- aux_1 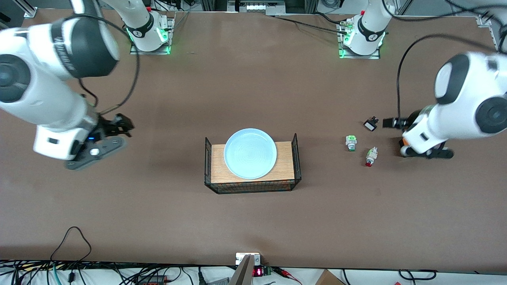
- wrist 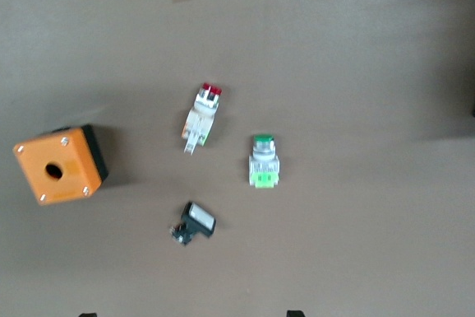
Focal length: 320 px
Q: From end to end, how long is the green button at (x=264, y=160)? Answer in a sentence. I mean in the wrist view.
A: Physically, the green button at (x=264, y=160) is about 6.9 centimetres in length.
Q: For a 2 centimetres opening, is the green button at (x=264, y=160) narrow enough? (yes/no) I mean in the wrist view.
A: No.
